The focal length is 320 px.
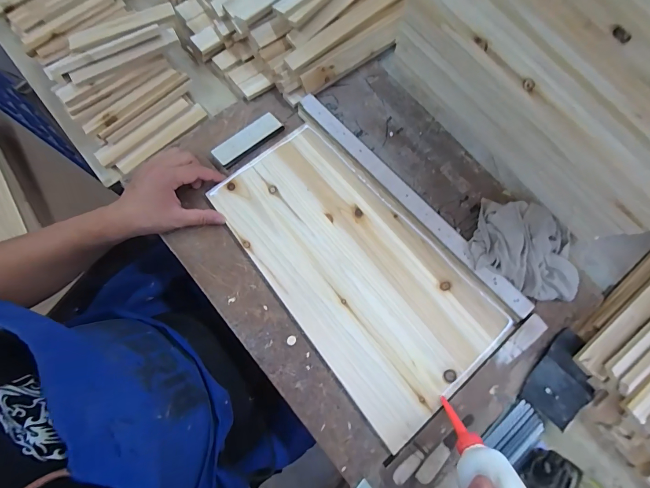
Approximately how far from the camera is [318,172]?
0.483 metres

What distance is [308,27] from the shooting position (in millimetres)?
493

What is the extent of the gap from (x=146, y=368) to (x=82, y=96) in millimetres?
383

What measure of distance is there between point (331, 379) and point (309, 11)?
54.0 centimetres

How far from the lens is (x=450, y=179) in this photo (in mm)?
501

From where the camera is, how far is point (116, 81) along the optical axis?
460mm

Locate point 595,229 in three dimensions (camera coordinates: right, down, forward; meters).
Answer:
(0.377, -0.020, 0.445)

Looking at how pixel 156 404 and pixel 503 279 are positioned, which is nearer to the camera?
pixel 156 404

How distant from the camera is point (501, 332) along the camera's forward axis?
43.7cm

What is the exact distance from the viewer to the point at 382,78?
21.46 inches

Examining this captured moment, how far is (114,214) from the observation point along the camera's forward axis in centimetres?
41.4

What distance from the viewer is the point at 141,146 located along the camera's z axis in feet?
1.603

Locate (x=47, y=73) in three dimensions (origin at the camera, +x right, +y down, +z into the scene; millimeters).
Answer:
(-402, -247, 462)

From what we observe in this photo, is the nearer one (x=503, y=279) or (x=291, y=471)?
(x=503, y=279)

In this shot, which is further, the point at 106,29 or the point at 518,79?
the point at 106,29

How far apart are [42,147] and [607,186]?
3.784ft

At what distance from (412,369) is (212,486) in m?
0.285

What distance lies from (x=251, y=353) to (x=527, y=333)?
0.374m

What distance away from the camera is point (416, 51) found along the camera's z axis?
502 mm

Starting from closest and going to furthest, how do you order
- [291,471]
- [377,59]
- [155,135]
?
[155,135] < [377,59] < [291,471]

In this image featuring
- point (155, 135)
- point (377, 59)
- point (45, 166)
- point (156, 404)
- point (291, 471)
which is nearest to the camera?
point (156, 404)

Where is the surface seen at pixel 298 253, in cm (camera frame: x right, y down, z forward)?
(-3.8, 1.4, 45.5)

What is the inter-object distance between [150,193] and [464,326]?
463mm
